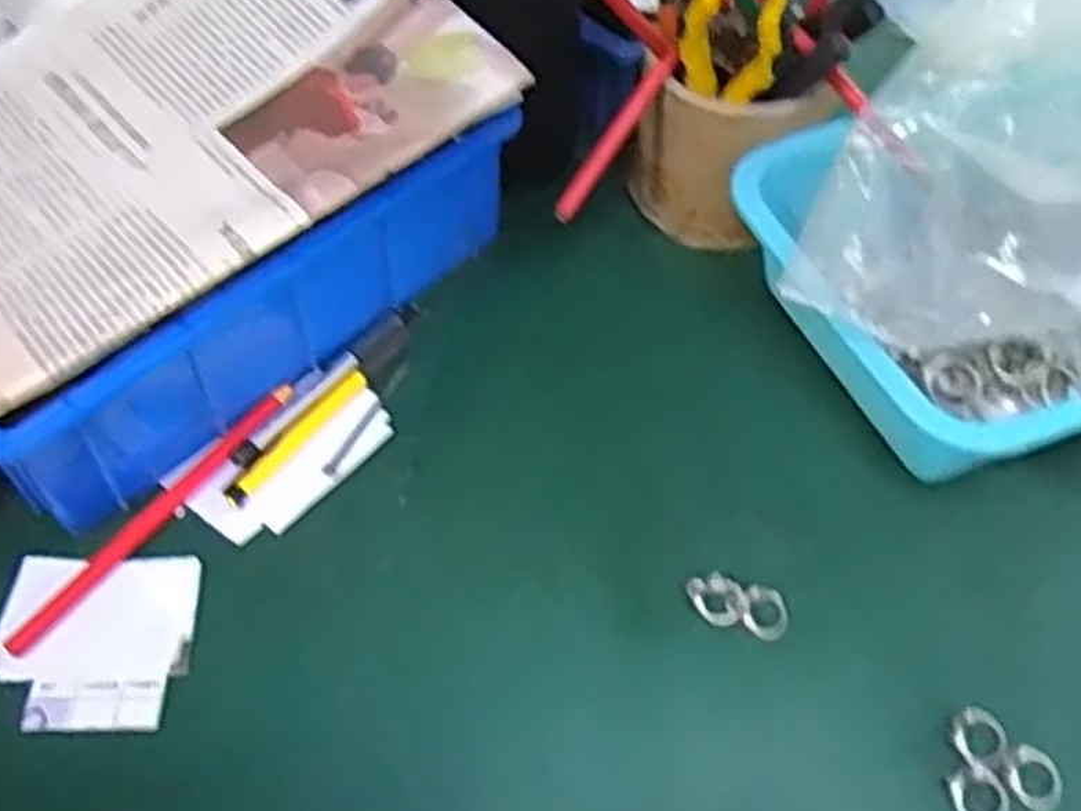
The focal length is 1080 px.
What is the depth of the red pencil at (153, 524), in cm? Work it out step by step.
Edges: (7, 653), (292, 386)
True span across the view: about 17.4 cm
Span in the image = sqrt((292 - 7)^2 + (653 - 386)^2) = 391 px
Distance = focal length * true span / span in the image = 1080 * 17.4 / 391 = 48.1 cm
